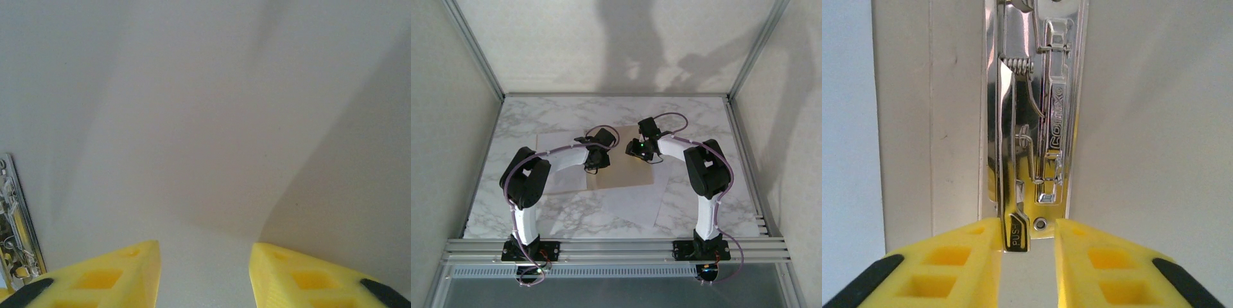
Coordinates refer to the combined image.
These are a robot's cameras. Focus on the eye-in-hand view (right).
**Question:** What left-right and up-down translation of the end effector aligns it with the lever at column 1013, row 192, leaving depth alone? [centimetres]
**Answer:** 0.6 to the left, 1.6 up

